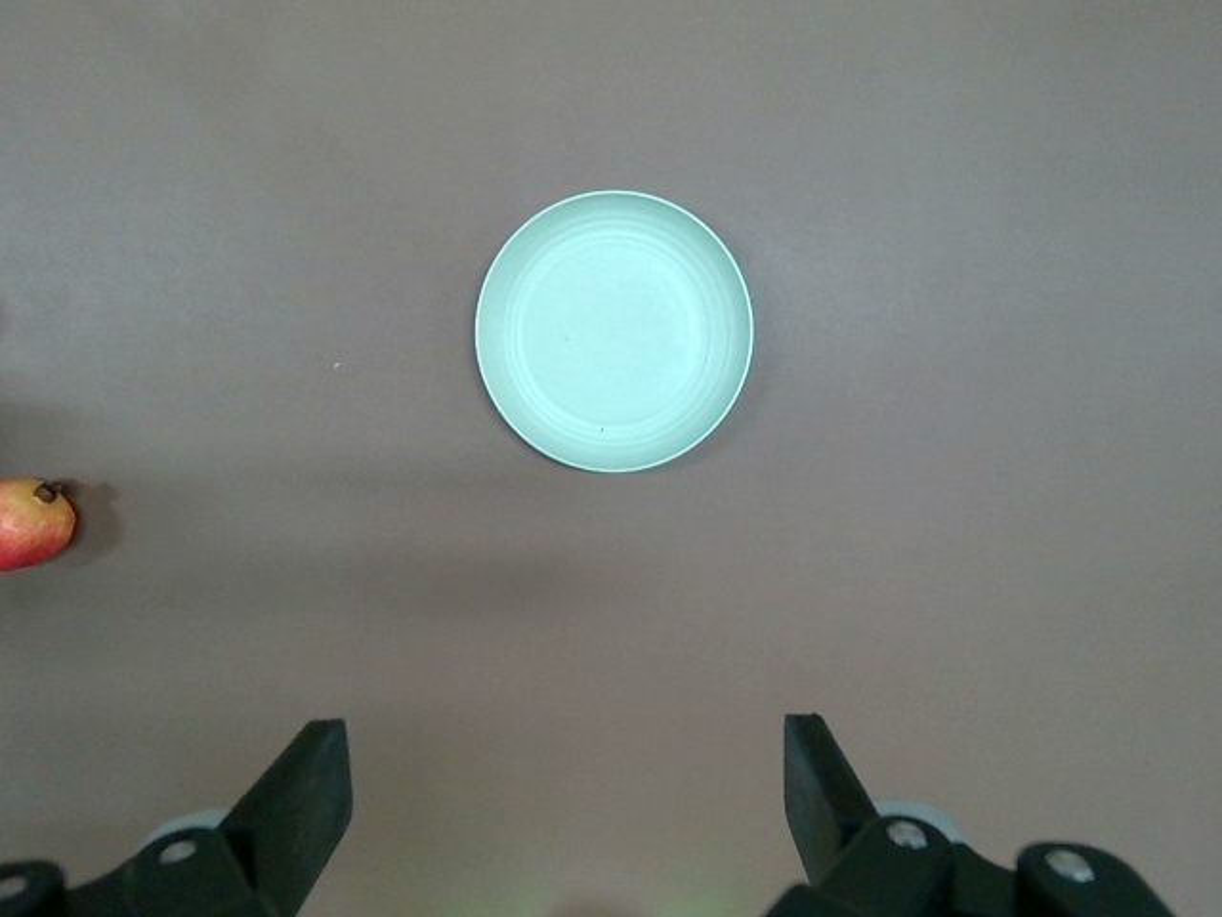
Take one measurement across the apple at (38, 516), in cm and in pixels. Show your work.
True size ~ 7.0 cm
Edge pixels: (38, 478), (38, 562)
Size in the image = 562 - 478 = 84 px
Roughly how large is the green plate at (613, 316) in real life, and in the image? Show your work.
True size ~ 22.6 cm
Edge pixels: (613, 191), (613, 470)
Size in the image = 470 - 191 = 279 px
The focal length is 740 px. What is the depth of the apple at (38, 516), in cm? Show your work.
Depth = focal length * true size / size in the image = 740 * 7.0 / 84 = 61.7 cm
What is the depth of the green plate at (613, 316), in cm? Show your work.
Depth = focal length * true size / size in the image = 740 * 22.6 / 279 = 59.9 cm
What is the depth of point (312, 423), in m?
0.634
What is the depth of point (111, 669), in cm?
66.9
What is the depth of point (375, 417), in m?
0.632
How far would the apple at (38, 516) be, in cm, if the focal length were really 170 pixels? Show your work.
Depth = focal length * true size / size in the image = 170 * 7.0 / 84 = 14.2 cm
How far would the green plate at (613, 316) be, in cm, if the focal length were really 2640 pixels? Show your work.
Depth = focal length * true size / size in the image = 2640 * 22.6 / 279 = 213.8 cm
